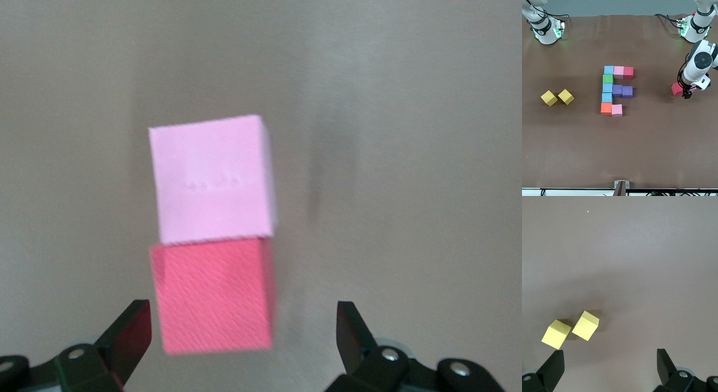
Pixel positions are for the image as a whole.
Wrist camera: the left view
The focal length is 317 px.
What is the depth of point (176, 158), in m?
0.167
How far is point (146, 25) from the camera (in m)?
0.223
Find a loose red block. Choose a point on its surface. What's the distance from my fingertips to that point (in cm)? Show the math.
Where the fingertips would meet: pixel (243, 319), depth ≈ 16.4 cm
Loose red block: pixel (212, 295), depth ≈ 16.8 cm
Ahead = object depth - fingertip depth = 16.8 - 16.4 = 0.4 cm
Right of the fingertips ≈ -1.7 cm
Down from the fingertips ≈ -1.1 cm
Straight-line distance = √(ahead² + right² + down²) = √(0.4² + (-1.7)² + (-1.1)²) = 2.1 cm
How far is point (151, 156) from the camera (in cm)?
22.9
